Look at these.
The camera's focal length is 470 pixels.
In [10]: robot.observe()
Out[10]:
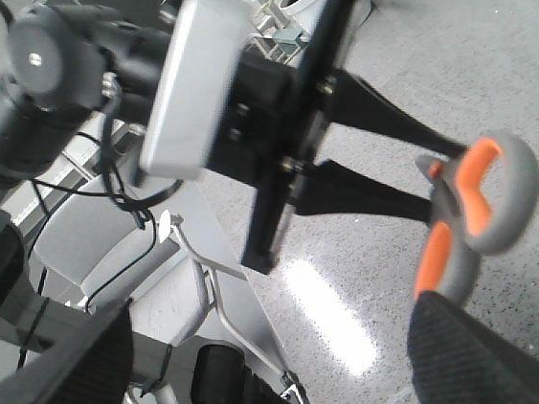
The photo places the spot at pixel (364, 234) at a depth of 562 mm.
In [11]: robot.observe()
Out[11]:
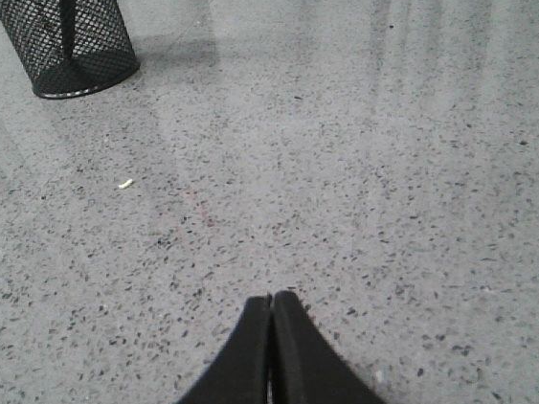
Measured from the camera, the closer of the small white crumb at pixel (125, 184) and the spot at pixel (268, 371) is the spot at pixel (268, 371).
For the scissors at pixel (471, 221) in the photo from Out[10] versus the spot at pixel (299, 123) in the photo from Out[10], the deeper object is the spot at pixel (299, 123) in the photo from Out[10].
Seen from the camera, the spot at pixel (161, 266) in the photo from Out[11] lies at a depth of 192 mm.
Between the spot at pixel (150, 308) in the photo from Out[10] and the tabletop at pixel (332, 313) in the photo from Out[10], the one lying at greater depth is the spot at pixel (150, 308) in the photo from Out[10].
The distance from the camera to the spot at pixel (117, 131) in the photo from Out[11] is 291 mm.
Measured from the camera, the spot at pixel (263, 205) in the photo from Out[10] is 243 mm away.
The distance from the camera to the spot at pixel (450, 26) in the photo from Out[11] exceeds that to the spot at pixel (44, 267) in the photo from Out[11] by 138 mm.
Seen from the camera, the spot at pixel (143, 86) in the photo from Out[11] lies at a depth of 339 mm.
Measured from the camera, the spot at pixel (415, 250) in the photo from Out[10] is 490 mm away.
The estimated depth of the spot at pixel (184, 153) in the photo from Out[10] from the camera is 178 mm.
